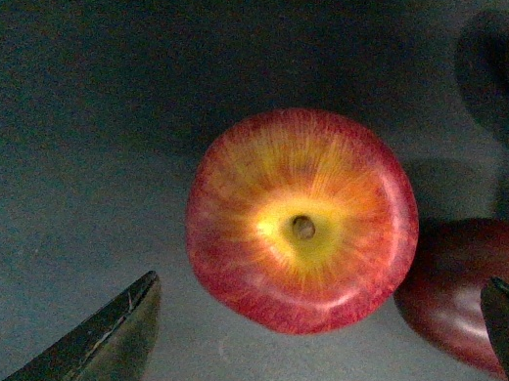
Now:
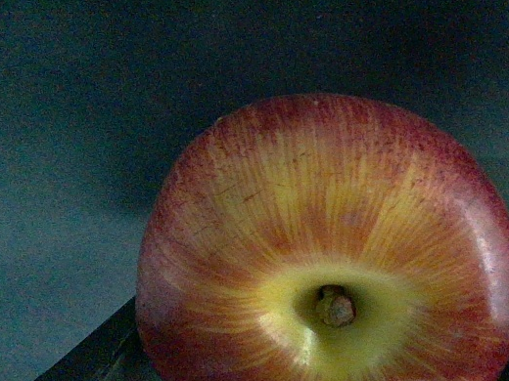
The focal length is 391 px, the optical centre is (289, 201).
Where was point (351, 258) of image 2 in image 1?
[306, 192]
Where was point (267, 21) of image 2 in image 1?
[257, 63]
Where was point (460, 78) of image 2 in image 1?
[396, 98]
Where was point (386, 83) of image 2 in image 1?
[343, 103]
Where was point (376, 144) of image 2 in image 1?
[314, 130]
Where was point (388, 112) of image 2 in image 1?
[322, 114]
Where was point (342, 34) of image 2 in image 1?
[309, 70]
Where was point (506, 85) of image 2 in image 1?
[430, 102]
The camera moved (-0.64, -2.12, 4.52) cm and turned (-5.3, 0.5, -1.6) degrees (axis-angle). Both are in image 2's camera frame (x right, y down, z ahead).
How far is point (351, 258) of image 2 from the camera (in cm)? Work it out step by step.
Same point in image 1: (306, 192)
Lens distortion: small
With the camera's turn undone = (306, 192) rotated by (5.3, -0.5, 1.6) degrees = (303, 156)
Disparity in y = 156 - 258 = -102 px
Pixels from centre = 156 - 201 = -45 px
Depth = (focal length * move down - pixels from centre * move ahead) / disparity = (391 * (-2.12) - (-45) * 4.52) / (-102) = (-828.92 - (-203.4)) / (-102) = -625.52 / (-102) = 6.1 cm
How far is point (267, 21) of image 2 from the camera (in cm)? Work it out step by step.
Same point in image 1: (257, 63)
Lens distortion: small
With the camera's turn undone = (257, 63) rotated by (5.3, -0.5, 1.6) degrees = (257, 20)
Disparity in x = 257 - 267 = -10 px
Pixels from centre = 257 - 289 = -32 px
Depth = (focal length * move right - pixels from centre * move ahead) / disparity = (391 * (-0.64) - (-32) * 4.52) / (-10) = (-250.24 - (-144.64)) / (-10) = -105.6 / (-10) = 10.6 cm
